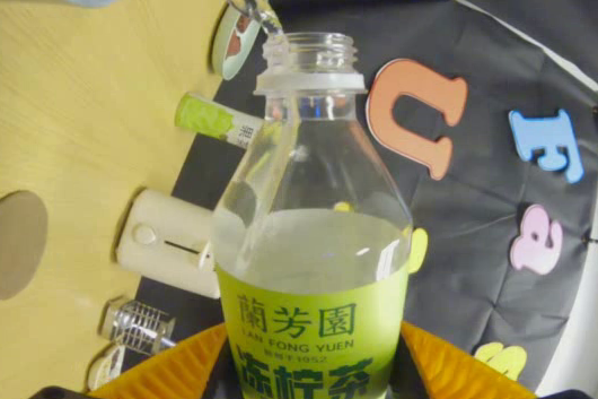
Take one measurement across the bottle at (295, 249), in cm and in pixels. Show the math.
Physical size ≈ 5.7 cm
Edge pixels: (209, 242), (407, 260)
Size in the image = √((407 - 209)² + (260 - 242)²) = 199 px
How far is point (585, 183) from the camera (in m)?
1.064
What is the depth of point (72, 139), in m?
0.313
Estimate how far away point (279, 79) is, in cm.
10.0
